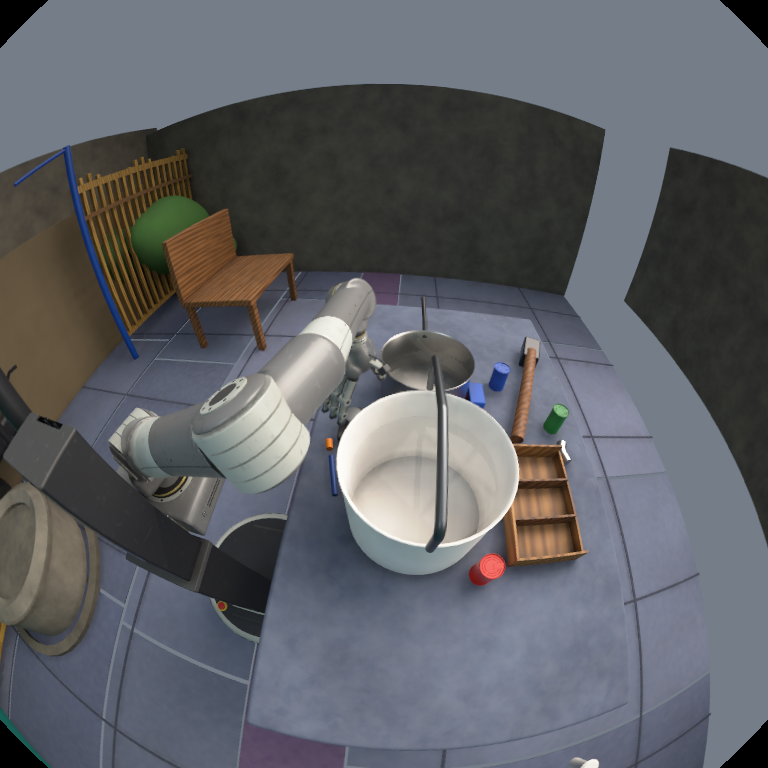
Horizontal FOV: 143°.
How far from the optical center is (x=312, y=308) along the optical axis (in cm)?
298.5

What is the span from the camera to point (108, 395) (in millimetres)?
2029

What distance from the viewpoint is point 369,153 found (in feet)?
8.59

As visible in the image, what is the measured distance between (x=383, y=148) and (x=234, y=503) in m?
3.42

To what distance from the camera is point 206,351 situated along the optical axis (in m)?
2.47

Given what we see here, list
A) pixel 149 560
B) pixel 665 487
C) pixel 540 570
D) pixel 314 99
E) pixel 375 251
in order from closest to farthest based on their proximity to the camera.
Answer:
pixel 149 560, pixel 540 570, pixel 665 487, pixel 314 99, pixel 375 251

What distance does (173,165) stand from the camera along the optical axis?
236.9 centimetres

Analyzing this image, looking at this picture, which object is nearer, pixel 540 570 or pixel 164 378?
pixel 540 570

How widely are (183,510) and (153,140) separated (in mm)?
4647

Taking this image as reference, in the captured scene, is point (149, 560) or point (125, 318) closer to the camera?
point (149, 560)

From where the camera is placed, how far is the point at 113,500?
30.5 cm

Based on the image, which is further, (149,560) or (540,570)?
(540,570)

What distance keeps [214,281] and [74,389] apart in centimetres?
191.4

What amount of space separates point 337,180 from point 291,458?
3.49 m

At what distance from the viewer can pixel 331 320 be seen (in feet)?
1.39

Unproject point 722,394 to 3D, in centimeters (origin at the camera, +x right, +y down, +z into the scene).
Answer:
(359.1, 11.1, 182.1)

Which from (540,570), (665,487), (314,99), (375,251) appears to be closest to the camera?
(540,570)

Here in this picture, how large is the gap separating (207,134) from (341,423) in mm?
3982

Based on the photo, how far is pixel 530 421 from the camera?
93.0cm

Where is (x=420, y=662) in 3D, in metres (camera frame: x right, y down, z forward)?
(0.075, 0.576, 0.448)

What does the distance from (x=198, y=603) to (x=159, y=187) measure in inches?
150.42

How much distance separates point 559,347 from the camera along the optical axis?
2.64m

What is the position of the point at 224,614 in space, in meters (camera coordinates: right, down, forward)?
(-0.639, 0.924, 0.870)
